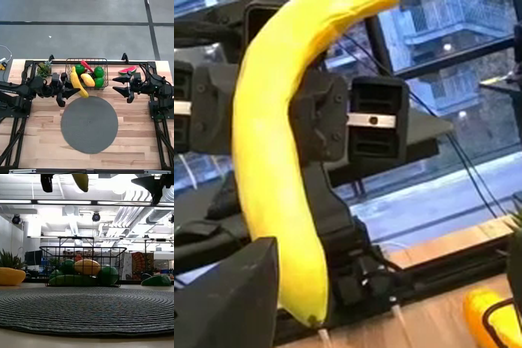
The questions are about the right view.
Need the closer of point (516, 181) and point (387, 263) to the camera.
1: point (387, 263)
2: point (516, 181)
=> 1: point (387, 263)
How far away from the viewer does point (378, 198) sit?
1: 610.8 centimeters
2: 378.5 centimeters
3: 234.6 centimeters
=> 2: 378.5 centimeters
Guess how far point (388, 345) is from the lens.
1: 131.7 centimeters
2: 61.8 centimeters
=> 2: 61.8 centimeters
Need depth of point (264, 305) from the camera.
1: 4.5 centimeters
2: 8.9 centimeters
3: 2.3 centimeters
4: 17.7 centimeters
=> 2: 8.9 centimeters
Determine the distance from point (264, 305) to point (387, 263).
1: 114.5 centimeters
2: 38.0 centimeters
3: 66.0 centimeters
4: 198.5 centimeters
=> 3: 66.0 centimeters
